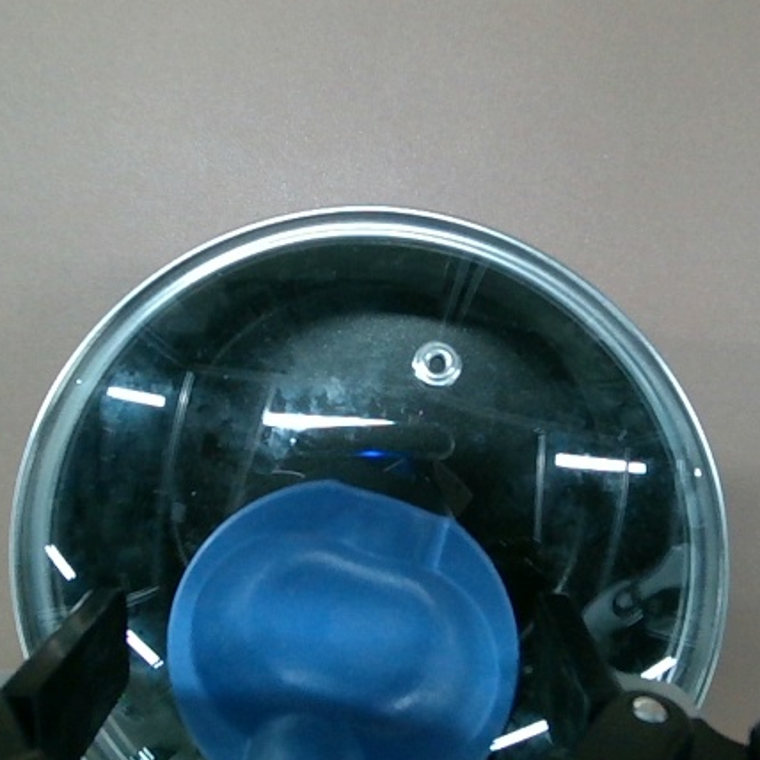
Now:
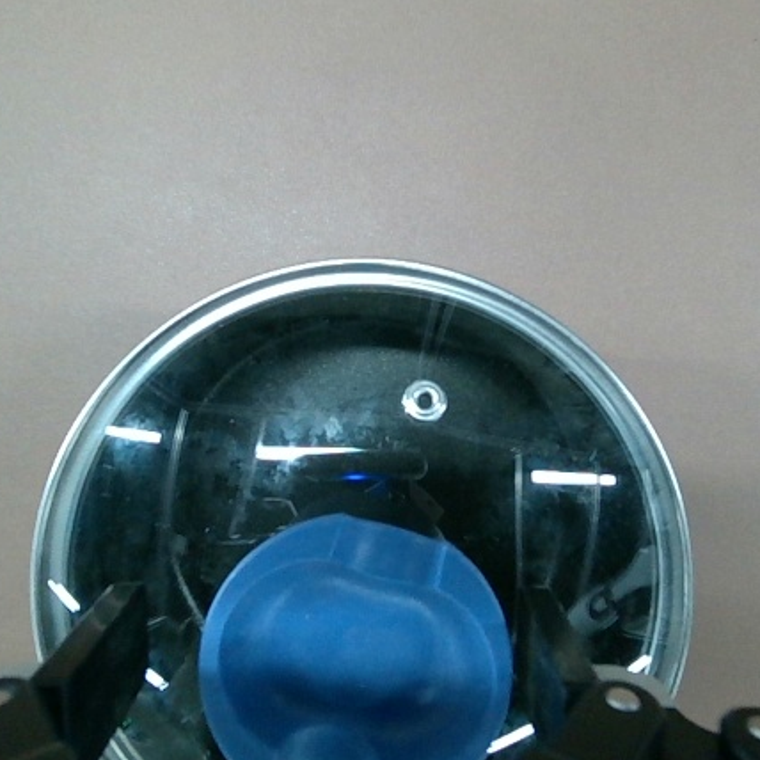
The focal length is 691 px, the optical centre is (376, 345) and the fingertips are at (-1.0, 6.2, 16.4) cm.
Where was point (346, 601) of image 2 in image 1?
[335, 578]
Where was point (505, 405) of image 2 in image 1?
[526, 376]
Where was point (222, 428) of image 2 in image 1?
[215, 385]
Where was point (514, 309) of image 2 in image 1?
[543, 270]
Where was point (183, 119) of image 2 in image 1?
[202, 66]
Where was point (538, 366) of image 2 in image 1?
[567, 336]
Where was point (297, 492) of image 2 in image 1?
[297, 460]
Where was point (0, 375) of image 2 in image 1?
[4, 328]
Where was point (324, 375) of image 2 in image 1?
[338, 341]
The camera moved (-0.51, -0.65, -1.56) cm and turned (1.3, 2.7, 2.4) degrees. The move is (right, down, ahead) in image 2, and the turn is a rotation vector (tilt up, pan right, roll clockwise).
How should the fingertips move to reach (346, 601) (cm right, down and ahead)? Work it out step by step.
In image 1: (335, 578)
Lens distortion: small
Corrected for the turn = (335, 578) rotated by (-1.3, -2.7, -2.4) degrees = (312, 599)
Disparity in x = 312 − 346 = -34 px
Pixels from centre = 312 − 376 = -64 px
Depth = (focal length × move right − pixels from centre × move ahead) ÷ disparity = (691 × (-0.51) − (-64) × (-1.56)) ÷ (-34) = (-352.41 − 99.84) ÷ (-34) = -452.25 ÷ (-34) = 13.3 cm
Right of the camera = (x − centre x) × depth ÷ focal length = (346 − 376) × 13.3 ÷ 691 = -0.6 cm
Down from the camera = (y − centre y) × depth ÷ focal length = (601 − 345) × 13.3 ÷ 691 = 4.9 cm
From the fingertips = (right, down, depth) − fingertips = (-0.6, 4.9, 13.3) − (-1.0, 6.2, 16.4) = (0.4, -1.3, -3.1) cm
If I closed now, would that point be between the fingertips? maybe
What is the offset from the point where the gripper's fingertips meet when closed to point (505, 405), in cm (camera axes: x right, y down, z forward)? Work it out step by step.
In image 1: (526, 376)
Lens distortion: small
Corrected for the turn = (526, 376) rotated by (-1.3, -2.7, -2.4) degrees = (494, 386)
Disparity in y = 386 − 405 = -19 px
Pixels from centre = 386 − 345 = 41 px
Depth = (focal length × move down − pixels from centre × move ahead) ÷ disparity = (691 × (-0.65) − 41 × (-1.56)) ÷ (-19) = (-449.15 − (-63.96)) ÷ (-19) = -385.19 ÷ (-19) = 20.3 cm
Right of the camera = (x − centre x) × depth ÷ focal length = (505 − 376) × 20.3 ÷ 691 = 3.8 cm
Down from the camera = (y − centre y) × depth ÷ focal length = (405 − 345) × 20.3 ÷ 691 = 1.8 cm
From the fingertips = (right, down, depth) − fingertips = (3.8, 1.8, 20.3) − (-1.0, 6.2, 16.4) = (4.8, -4.4, 3.9) cm
If I closed now, would that point be between the fingertips? no
